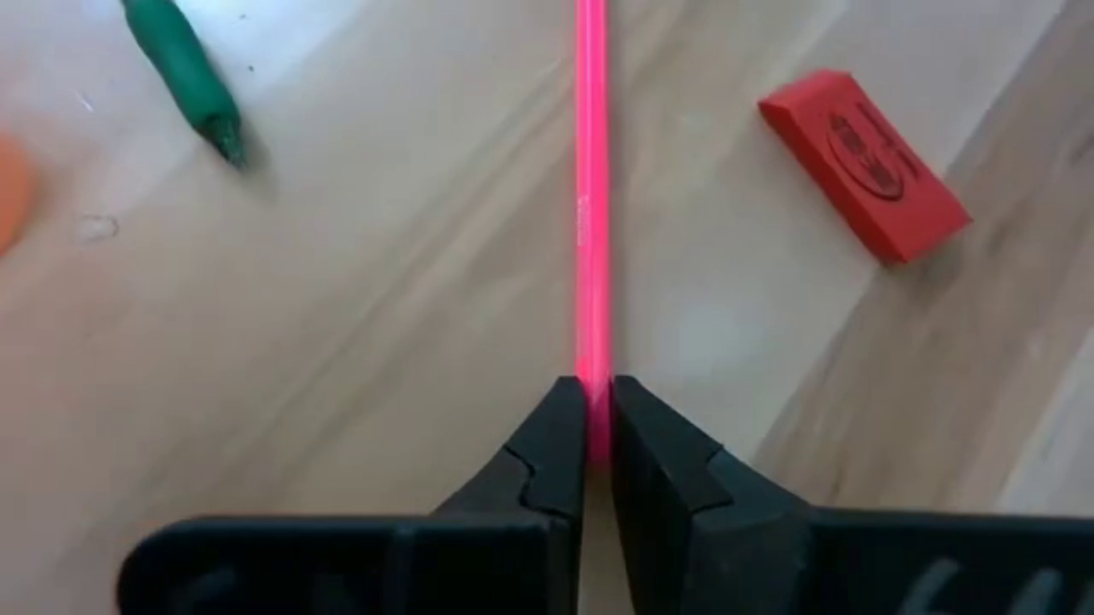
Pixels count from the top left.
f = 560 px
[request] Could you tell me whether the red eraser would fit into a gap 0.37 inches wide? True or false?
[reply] False.
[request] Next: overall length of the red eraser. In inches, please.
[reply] 2 inches.
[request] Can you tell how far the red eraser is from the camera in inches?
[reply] 5 inches.
